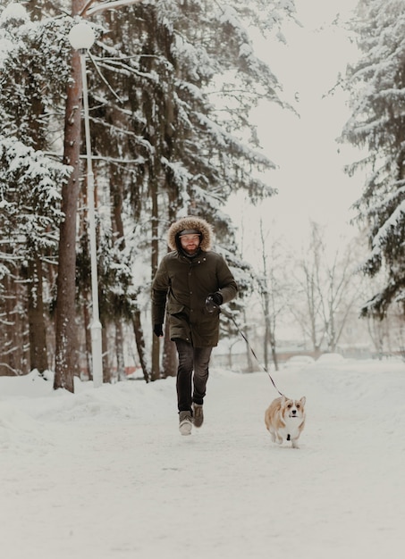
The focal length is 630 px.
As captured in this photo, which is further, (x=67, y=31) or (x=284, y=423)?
(x=67, y=31)

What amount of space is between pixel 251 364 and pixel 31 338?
3193 centimetres

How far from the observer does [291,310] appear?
46812 millimetres

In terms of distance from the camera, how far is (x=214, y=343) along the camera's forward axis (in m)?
6.27

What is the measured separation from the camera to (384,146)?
16844 mm

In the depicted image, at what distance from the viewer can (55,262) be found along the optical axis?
16.2 meters

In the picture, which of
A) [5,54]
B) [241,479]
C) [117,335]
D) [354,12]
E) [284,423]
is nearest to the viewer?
[241,479]

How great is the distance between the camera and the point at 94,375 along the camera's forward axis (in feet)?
37.0

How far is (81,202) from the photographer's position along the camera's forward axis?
1606 centimetres

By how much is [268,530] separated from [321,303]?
4738cm

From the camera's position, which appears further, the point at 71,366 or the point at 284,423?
the point at 71,366

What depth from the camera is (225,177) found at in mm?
18891

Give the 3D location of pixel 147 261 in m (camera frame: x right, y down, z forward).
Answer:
(-1.96, -0.65, 22.20)

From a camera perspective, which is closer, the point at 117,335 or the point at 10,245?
the point at 10,245

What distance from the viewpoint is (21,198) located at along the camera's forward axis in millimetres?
11898

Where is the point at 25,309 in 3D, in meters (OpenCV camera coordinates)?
(-6.73, 1.14, 23.83)

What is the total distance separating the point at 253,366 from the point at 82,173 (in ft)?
116

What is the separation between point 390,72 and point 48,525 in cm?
1426

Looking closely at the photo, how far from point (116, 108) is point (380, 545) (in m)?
13.8

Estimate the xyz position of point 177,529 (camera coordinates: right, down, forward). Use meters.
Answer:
(-0.13, 1.26, 3.15)

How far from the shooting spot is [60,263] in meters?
12.4

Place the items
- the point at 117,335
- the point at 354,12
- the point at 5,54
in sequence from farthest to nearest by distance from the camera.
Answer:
the point at 117,335 → the point at 354,12 → the point at 5,54

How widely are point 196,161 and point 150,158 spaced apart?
274 cm
